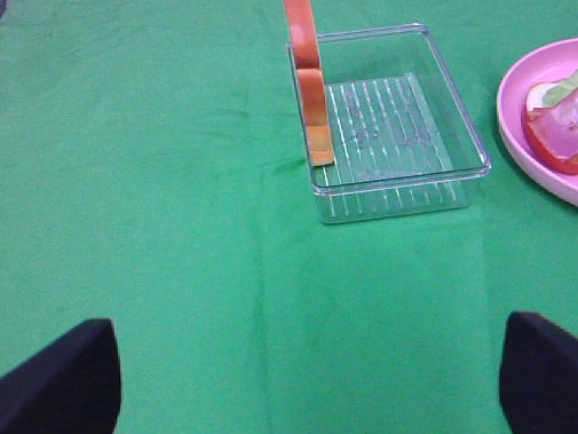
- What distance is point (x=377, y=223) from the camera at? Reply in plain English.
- The depth is 44.3 cm.
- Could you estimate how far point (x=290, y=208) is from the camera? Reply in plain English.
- Looks like 45.8 cm.
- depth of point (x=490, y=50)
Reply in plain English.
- Approximately 56.6 cm.
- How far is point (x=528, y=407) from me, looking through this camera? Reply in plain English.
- Estimated at 10.8 cm.
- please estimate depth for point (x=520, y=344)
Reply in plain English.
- Its depth is about 10.9 cm.
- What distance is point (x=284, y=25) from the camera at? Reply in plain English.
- Roughly 61.9 cm.
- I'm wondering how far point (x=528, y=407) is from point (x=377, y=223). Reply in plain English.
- Straight line: 33.8 cm.
